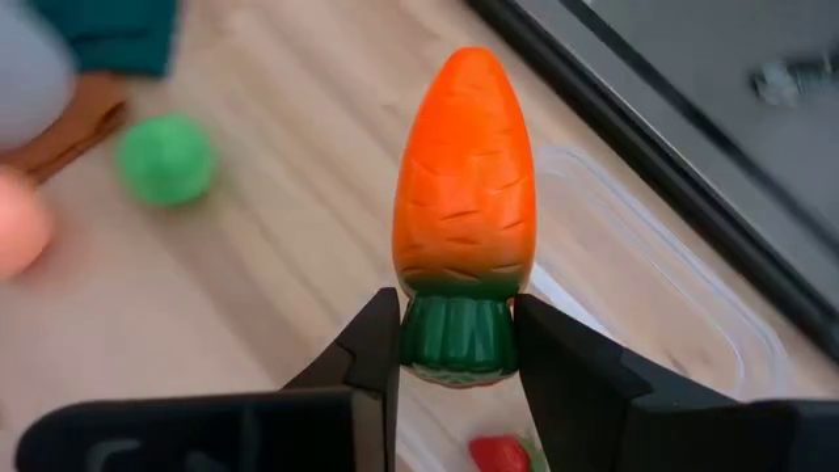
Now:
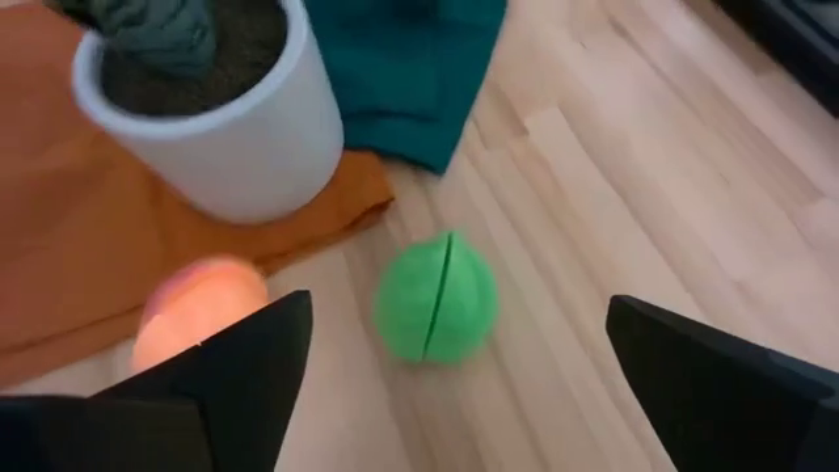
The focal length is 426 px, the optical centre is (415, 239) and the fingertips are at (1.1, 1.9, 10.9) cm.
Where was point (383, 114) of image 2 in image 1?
[101, 35]
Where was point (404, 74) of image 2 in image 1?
out of view
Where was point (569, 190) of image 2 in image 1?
[268, 69]
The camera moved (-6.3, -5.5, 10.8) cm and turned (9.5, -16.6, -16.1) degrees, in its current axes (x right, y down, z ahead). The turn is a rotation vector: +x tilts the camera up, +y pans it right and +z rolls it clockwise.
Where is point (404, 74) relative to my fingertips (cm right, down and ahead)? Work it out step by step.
Same point in image 1: out of view, so can't triangulate
Depth by eye ≈ 24.6 cm
Right of the camera = (x - centre x) · depth / focal length = (404 - 415) · 24.6 / 426 = -0.6 cm
Down from the camera = (y - centre y) · depth / focal length = (74 - 239) · 24.6 / 426 = -9.5 cm
Offset = (right, down, depth) - fingertips = (-0.6, -9.5, 24.6) - (1.1, 1.9, 10.9) = (-1.7, -11.4, 13.7) cm
Is that point where the fingertips would close? no
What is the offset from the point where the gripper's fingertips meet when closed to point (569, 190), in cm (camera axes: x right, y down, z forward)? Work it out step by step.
Same point in image 1: (268, 69)
Lens distortion: small
With the camera's turn undone = (268, 69) rotated by (-9.5, 16.6, 16.1) degrees = (438, 137)
Parallax in x = 438 - 569 = -131 px
Pixels from centre = 438 - 415 = 23 px
Depth = (focal length · move right - pixels from centre · move ahead) / parallax = (426 · (-6.3) - 23 · 10.8) / (-131) = (-2683.8 - 248.4) / (-131) = -2932.2 / (-131) = 22.4 cm
Right of the camera = (x - centre x) · depth / focal length = (569 - 415) · 22.4 / 426 = 8.1 cm
Down from the camera = (y - centre y) · depth / focal length = (190 - 239) · 22.4 / 426 = -2.6 cm
Offset = (right, down, depth) - fingertips = (8.1, -2.6, 22.4) - (1.1, 1.9, 10.9) = (7.0, -4.5, 11.5) cm
Is that point where the fingertips would close? no
